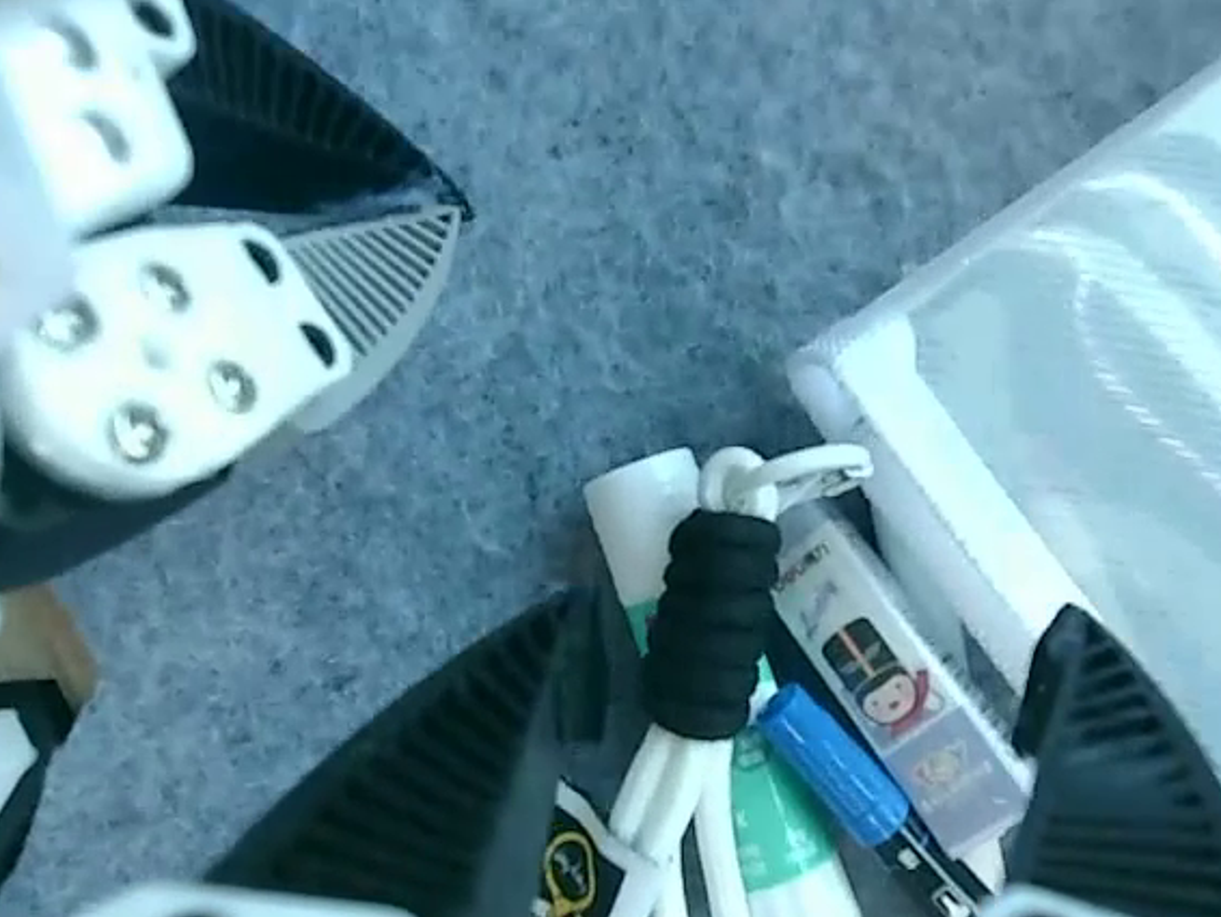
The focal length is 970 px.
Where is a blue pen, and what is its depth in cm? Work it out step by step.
Location: (848, 779)
Edges: (851, 833), (899, 790)
Size in the image = √((899 - 851)² + (833 - 790)²) = 64 px
Actual size ≈ 1.0 cm
Depth = focal length · actual size / size in the image = 970 · 1.0 / 64 = 15.2 cm
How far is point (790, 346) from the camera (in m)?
0.176
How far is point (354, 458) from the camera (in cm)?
17.0
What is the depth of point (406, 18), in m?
0.183
